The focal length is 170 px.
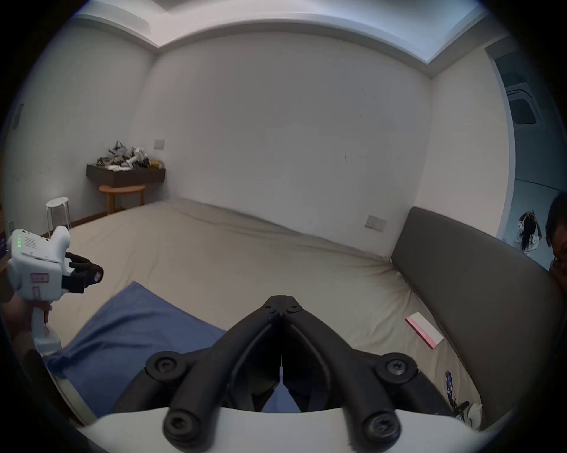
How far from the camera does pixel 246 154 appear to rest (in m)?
1.229

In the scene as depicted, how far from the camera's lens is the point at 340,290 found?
701mm

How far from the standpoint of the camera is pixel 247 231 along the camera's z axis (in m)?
1.074

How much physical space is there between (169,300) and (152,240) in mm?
406

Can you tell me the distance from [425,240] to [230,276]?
1159mm

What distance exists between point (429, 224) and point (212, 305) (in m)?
1.268

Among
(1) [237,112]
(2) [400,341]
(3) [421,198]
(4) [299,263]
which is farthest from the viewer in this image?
(1) [237,112]

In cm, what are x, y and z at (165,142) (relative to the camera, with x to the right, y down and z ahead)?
(-120.7, -86.4, 129.7)

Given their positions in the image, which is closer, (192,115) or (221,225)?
(221,225)

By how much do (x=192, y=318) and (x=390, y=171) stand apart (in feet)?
4.816

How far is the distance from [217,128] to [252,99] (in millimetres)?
380

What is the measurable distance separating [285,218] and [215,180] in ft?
2.222

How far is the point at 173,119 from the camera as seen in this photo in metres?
1.219

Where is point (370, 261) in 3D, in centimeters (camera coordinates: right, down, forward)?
(63.4, 25.5, 110.2)

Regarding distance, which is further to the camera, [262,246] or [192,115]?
[192,115]

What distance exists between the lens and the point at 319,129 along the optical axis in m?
1.099

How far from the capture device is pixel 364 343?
425mm

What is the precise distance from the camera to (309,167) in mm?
1189

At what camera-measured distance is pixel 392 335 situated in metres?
0.463

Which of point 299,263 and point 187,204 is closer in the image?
point 299,263

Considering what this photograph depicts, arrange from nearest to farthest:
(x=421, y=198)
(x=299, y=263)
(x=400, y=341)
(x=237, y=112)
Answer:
(x=400, y=341) < (x=299, y=263) < (x=421, y=198) < (x=237, y=112)

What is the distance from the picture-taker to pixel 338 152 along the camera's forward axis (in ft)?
3.684

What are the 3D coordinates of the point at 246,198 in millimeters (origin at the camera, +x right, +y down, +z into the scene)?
(-301, -233, 1323)
